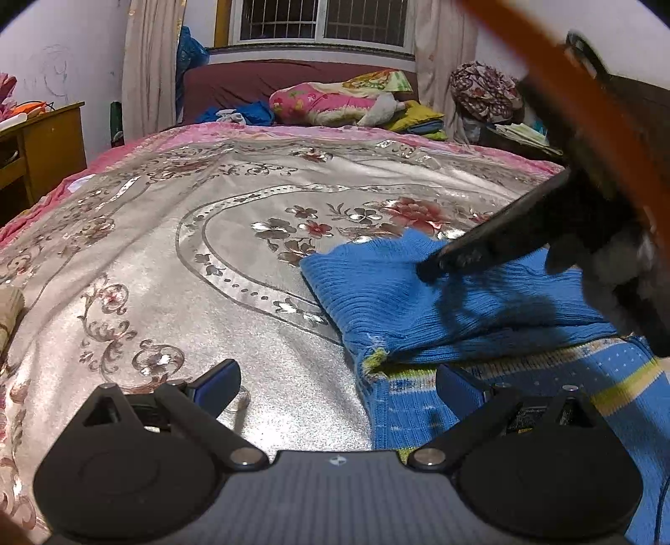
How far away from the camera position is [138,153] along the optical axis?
27.98 inches

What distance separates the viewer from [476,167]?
72.6 cm

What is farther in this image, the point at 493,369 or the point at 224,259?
the point at 224,259

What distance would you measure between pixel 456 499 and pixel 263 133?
0.986 meters

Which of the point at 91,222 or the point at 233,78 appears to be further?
the point at 233,78

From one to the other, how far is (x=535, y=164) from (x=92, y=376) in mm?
1423

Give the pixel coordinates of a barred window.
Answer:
[318, 21]

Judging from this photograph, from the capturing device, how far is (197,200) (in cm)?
37.5

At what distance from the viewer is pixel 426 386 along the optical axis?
0.589 feet

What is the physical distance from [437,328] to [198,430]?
0.165 metres

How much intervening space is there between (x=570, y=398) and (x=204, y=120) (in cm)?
205.5

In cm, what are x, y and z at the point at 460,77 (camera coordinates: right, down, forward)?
(75.7, -131.6, 148.8)

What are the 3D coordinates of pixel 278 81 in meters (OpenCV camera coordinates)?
(-0.372, -1.324, 1.624)

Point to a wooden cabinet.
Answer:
(46, 142)

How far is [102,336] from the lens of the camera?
0.186 meters

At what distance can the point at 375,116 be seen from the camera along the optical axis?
54.79 inches

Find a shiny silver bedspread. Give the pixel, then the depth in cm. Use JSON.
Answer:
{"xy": [176, 259], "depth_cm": 26.8}

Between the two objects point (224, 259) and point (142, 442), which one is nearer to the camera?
point (142, 442)

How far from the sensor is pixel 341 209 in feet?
1.355

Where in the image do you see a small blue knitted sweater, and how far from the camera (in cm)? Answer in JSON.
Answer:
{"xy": [418, 310], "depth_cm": 21.0}

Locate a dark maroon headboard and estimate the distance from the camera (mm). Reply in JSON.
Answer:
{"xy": [251, 83], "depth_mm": 1627}

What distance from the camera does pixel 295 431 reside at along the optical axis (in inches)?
6.03
